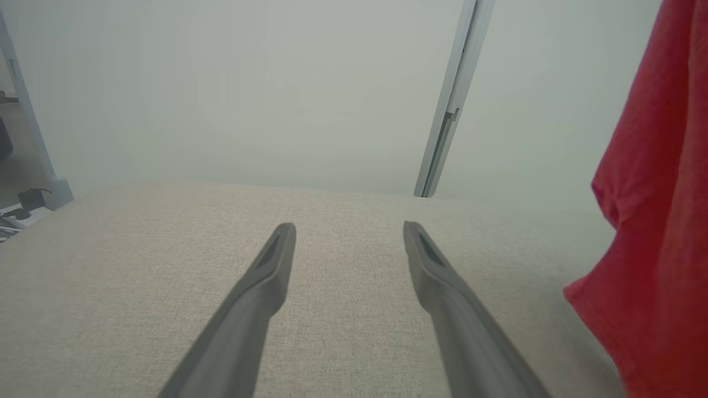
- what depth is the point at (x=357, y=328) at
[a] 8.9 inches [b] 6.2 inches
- a
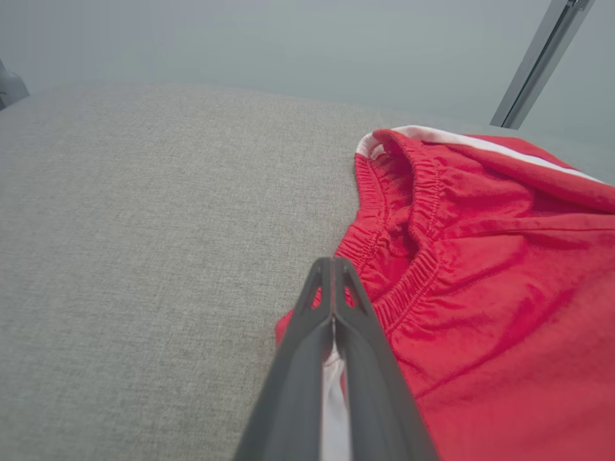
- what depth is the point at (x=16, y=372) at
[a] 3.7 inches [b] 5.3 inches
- b
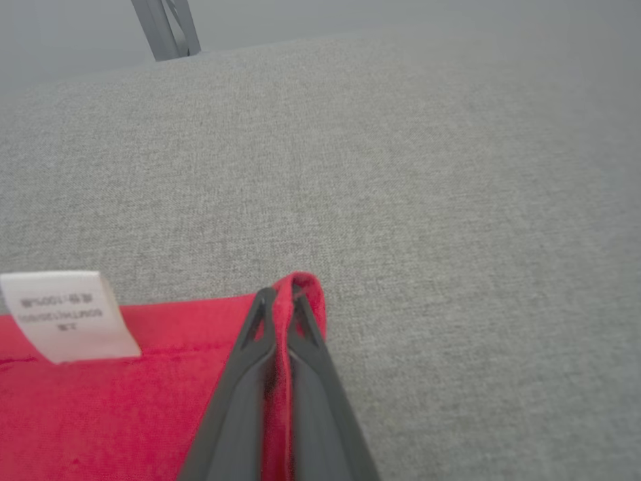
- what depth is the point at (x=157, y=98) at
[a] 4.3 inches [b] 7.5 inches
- b
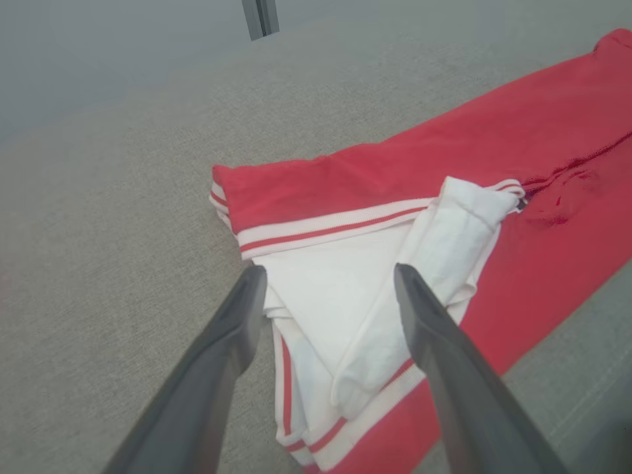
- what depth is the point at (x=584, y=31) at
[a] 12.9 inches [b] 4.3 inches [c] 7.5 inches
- a
